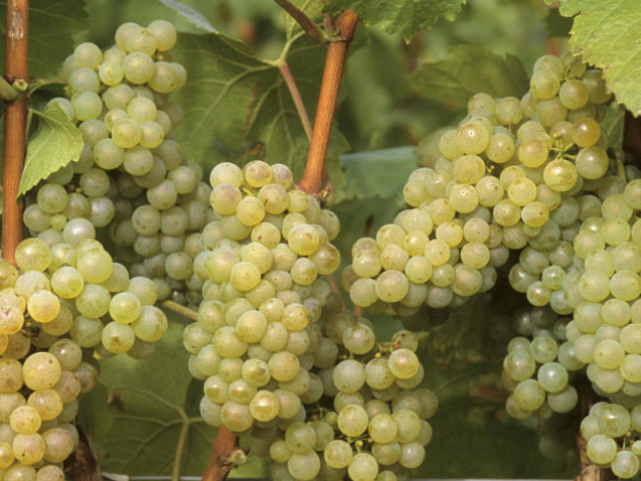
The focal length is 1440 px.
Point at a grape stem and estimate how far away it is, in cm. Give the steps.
Location: (327, 106)
Edge pixels: (311, 194), (347, 10)
Size in pixels = sqrt((347 - 311)**2 + (194 - 10)**2) = 187 px
Real size ~ 9.0 cm
Distance = focal length * real size / size in pixels = 1440 * 9.0 / 187 = 69.3 cm
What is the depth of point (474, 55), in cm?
84.9
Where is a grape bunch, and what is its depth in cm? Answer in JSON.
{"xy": [19, 353], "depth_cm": 63.4}
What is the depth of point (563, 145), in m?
0.667
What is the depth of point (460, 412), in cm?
82.5
